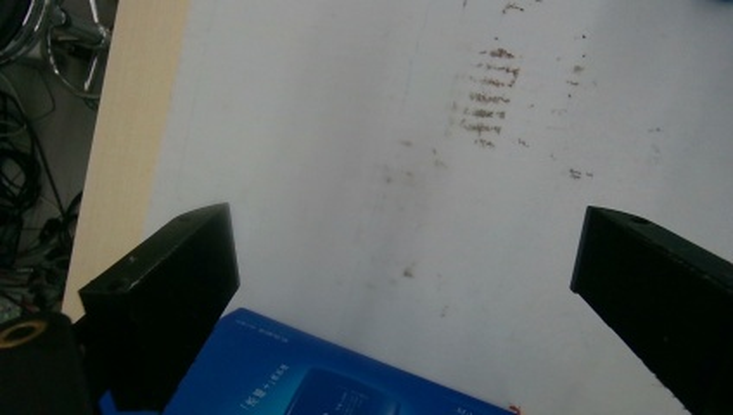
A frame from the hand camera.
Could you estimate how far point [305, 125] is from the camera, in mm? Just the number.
311
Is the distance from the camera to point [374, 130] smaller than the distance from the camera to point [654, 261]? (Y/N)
N
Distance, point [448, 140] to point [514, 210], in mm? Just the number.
72
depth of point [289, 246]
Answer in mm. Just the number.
320
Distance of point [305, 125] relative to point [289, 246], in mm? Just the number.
102
